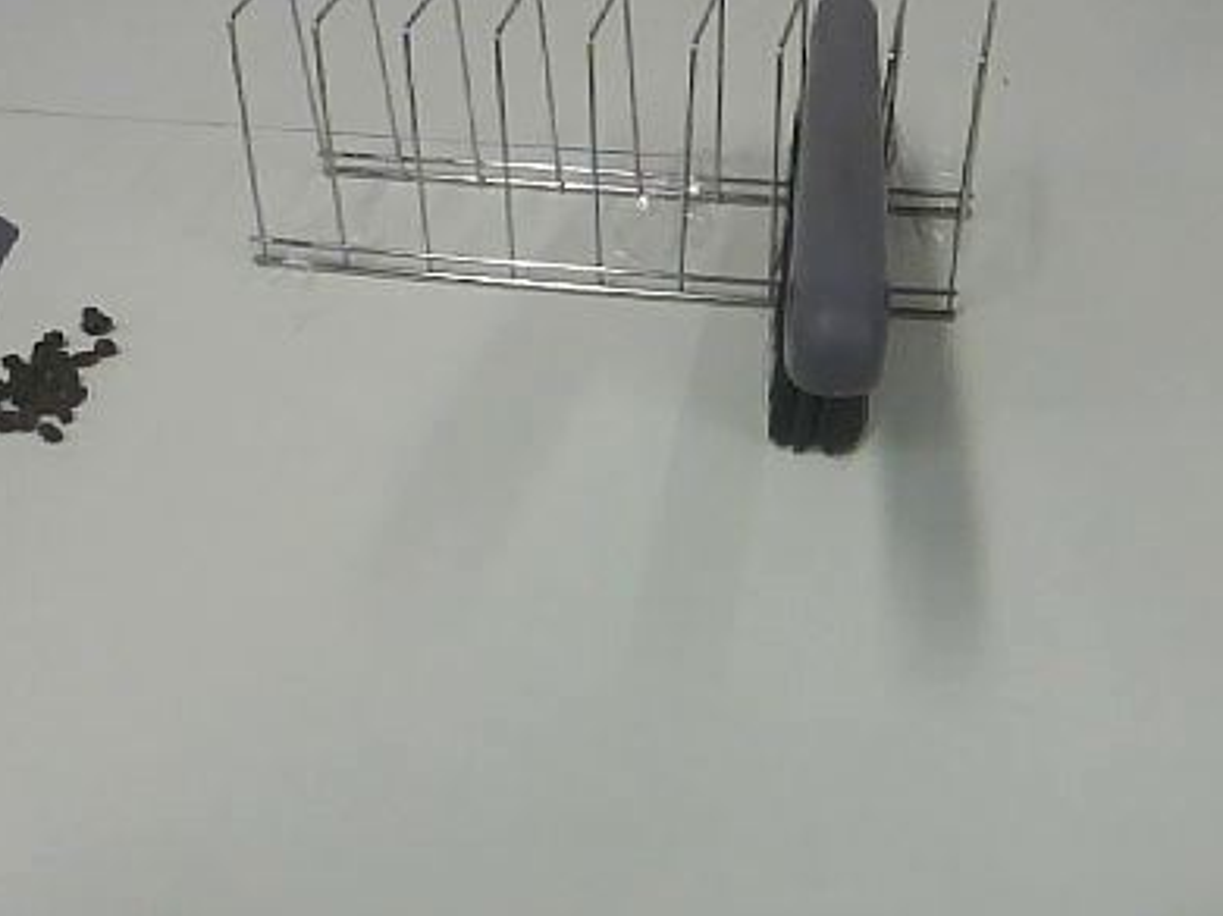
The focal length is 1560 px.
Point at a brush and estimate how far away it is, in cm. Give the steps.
Pixel: (832, 243)
Edge pixels: (789, 218), (883, 223)
Size in pixels = √((883 − 789)² + (223 − 218)²) = 94 px
Actual size ≈ 2.8 cm
Distance = focal length × actual size ÷ size in pixels = 1560 × 2.8 ÷ 94 = 46.5 cm
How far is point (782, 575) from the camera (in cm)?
53.8
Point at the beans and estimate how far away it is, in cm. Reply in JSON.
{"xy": [45, 381], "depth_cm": 61.7}
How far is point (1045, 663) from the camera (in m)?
0.51
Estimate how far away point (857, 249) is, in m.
0.42
